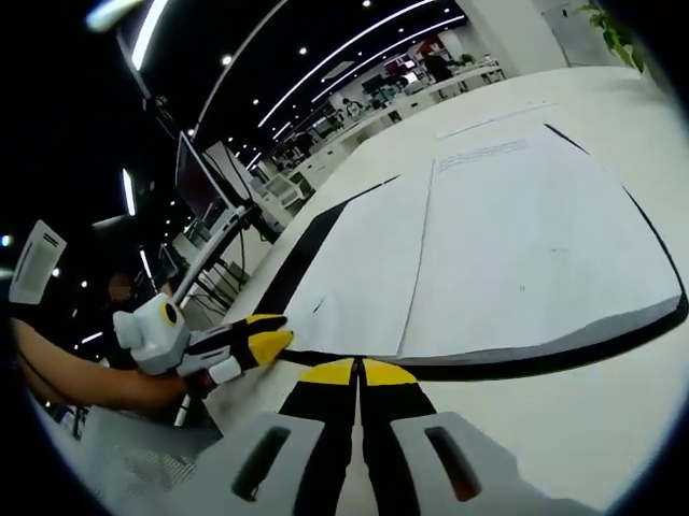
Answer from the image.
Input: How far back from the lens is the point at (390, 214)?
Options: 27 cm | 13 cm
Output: 27 cm
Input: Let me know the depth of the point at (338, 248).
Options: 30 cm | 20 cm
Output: 30 cm
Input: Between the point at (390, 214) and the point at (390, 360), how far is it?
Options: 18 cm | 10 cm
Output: 18 cm
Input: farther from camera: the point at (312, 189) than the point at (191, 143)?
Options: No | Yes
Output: Yes
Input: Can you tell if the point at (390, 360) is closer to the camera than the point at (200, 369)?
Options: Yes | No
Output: Yes
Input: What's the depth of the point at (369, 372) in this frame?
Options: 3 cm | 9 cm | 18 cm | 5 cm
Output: 9 cm
